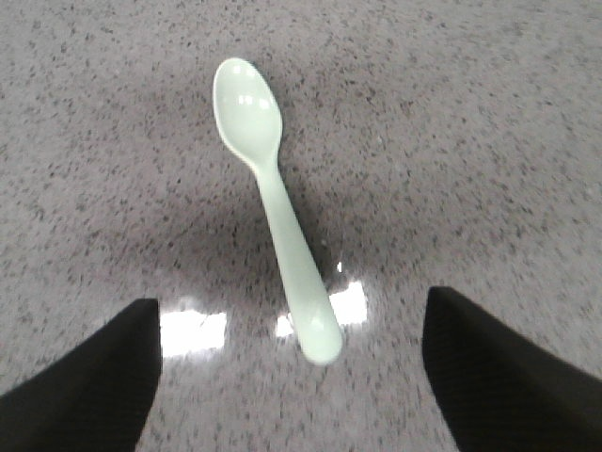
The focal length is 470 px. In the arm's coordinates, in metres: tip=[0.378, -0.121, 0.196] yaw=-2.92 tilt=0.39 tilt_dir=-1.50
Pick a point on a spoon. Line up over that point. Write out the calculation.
Spoon: at (245, 107)
Spot straight below the gripper: (271, 265)
Error right in the image ~ -0.014 m
Error up in the image ~ 0.080 m
Image right, in the arm's axes = (cos(yaw), sin(yaw)) = (cos(-2.92), sin(-2.92)) = (-0.976, -0.220)
Image up, in the arm's axes = (-sin(yaw), cos(yaw)) = (0.220, -0.976)
Move = error right * image right + error up * image up = -0.014 * (-0.976, -0.220) + 0.080 * (0.220, -0.976) = (0.031, -0.075) m
Goal = tip + move = (0.378, -0.121) + (0.031, -0.075) = (0.409, -0.196) m
Distance to move = sqrt(0.031**2 + (-0.075)**2) = 0.081 m
Already lined up (within 0.02 m)? 0.081 >= 0.02, so no
